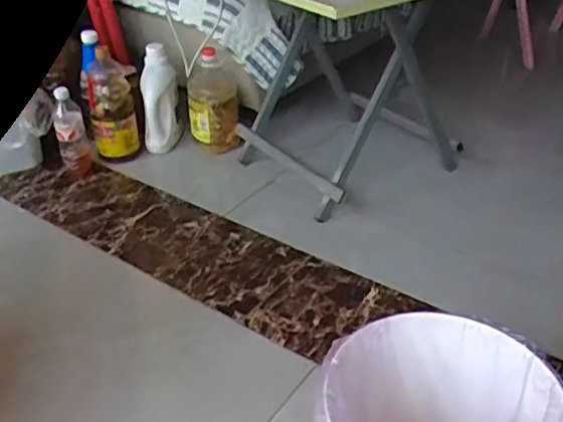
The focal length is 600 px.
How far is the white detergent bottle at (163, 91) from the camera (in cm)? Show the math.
Edges: (154, 42), (165, 153)
Physical size ≈ 29.0 cm
Apparent size = √((165 − 154)² + (153 − 42)²) = 112 px
Distance = focal length × physical size / apparent size = 600 × 29.0 / 112 = 155.4 cm
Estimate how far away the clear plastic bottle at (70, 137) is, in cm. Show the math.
Edges: (59, 86), (82, 177)
Physical size ≈ 22.9 cm
Apparent size = √((82 − 59)² + (177 − 86)²) = 94 px
Distance = focal length × physical size / apparent size = 600 × 22.9 / 94 = 146.2 cm
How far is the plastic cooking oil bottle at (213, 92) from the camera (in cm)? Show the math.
Edges: (207, 45), (218, 153)
Physical size ≈ 28.5 cm
Apparent size = √((218 − 207)² + (153 − 45)²) = 109 px
Distance = focal length × physical size / apparent size = 600 × 28.5 / 109 = 156.9 cm
